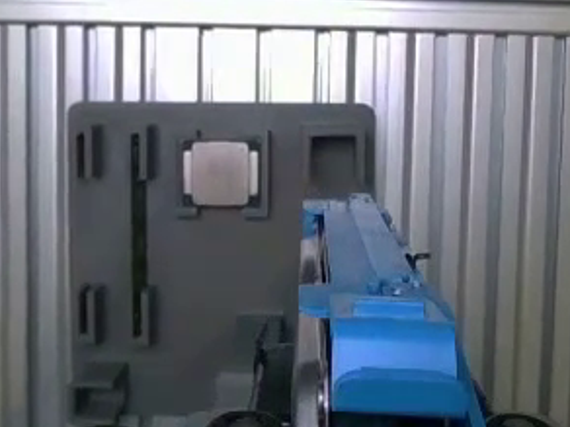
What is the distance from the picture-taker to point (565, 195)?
519mm

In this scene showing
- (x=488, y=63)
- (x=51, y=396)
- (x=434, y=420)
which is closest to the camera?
(x=434, y=420)

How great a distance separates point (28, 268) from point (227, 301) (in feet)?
0.464

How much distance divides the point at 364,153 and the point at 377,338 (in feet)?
1.276

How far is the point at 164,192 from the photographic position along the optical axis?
0.518 meters

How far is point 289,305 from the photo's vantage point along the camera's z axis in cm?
53.2

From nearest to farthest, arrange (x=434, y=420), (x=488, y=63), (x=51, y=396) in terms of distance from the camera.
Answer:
(x=434, y=420)
(x=488, y=63)
(x=51, y=396)

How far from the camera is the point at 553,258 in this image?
1.731ft

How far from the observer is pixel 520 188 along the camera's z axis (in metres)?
0.521

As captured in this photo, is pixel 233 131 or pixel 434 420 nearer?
pixel 434 420

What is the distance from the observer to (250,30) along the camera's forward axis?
51.0 cm

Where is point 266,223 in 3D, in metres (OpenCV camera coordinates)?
(-0.012, 0.006, 0.521)

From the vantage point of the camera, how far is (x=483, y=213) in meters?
0.522

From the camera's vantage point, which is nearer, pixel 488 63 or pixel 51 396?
pixel 488 63

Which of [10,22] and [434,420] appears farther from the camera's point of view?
[10,22]

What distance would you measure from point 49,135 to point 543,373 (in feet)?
1.243

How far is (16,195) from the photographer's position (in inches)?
21.01

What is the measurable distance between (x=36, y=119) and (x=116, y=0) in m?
0.099

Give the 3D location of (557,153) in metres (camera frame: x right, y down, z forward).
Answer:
(0.187, -0.042, 0.517)

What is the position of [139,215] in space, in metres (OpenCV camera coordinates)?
(-0.098, 0.001, 0.520)

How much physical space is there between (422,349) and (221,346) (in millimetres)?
436

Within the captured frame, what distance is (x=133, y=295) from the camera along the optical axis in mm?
518

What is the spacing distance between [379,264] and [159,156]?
0.379 metres
